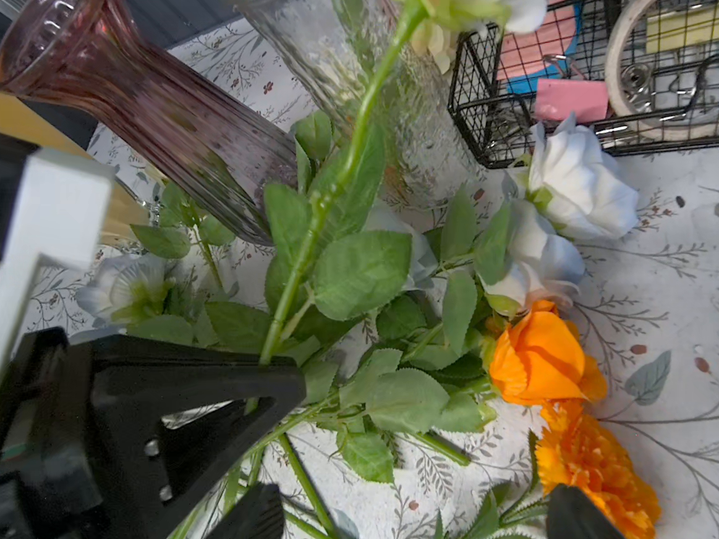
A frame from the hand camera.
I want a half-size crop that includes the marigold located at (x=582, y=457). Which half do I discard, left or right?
left
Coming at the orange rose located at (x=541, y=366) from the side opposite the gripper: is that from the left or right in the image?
right
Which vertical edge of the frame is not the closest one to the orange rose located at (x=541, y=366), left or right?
left
